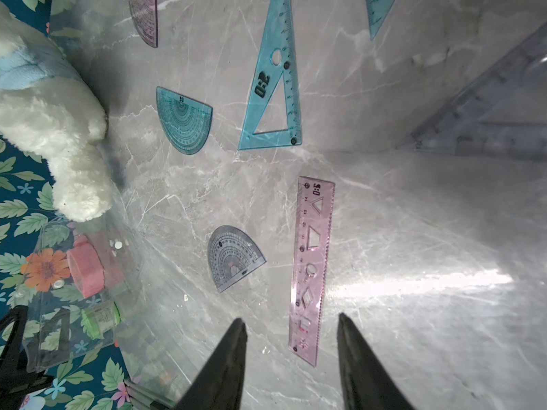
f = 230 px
Query: Compare the depth of the point at <318, 280> and the point at <139, 283>. Which is farther?
A) the point at <318, 280>
B) the point at <139, 283>
Result: B) the point at <139, 283>
Query: Do you think the point at <498, 278> or the point at <206, 154> is closer to the camera?
A) the point at <206, 154>
B) the point at <498, 278>
Result: B) the point at <498, 278>
Query: I want to know how far the point at <502, 148> is from the point at <139, 283>.
A) 42.6 inches
B) 20.8 inches
C) 87.4 inches
Result: B) 20.8 inches
Query: Depth estimate for the point at <502, 148>, please.
A) 7.8 inches
B) 4.0 inches
Result: B) 4.0 inches
Query: Not the pixel distance, the real one: how far is the point at <206, 154> from the point at <498, 278>?
A) 18.6 inches
B) 9.5 inches
C) 36.5 inches
Result: B) 9.5 inches
Query: Between the point at <457, 192> and the point at <341, 154>, which is further from where the shot was taken?
A) the point at <341, 154>
B) the point at <457, 192>
Result: A) the point at <341, 154>
Query: Estimate the true distance between the point at <341, 154> and the point at <318, 280>.
A) 7.6 inches
B) 30.7 inches
C) 3.8 inches
D) 15.3 inches
Result: C) 3.8 inches
